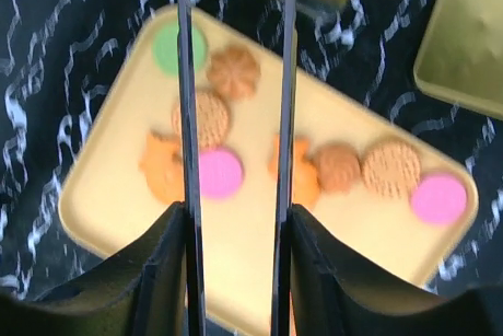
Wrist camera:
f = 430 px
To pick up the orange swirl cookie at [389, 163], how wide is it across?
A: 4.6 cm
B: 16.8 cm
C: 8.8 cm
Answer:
A
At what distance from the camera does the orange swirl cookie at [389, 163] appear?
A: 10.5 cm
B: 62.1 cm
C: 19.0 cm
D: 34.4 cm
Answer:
D
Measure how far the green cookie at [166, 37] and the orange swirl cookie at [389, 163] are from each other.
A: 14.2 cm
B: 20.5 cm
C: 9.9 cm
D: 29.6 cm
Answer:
B
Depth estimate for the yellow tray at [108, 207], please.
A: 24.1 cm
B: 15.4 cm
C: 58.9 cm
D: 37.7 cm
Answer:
D
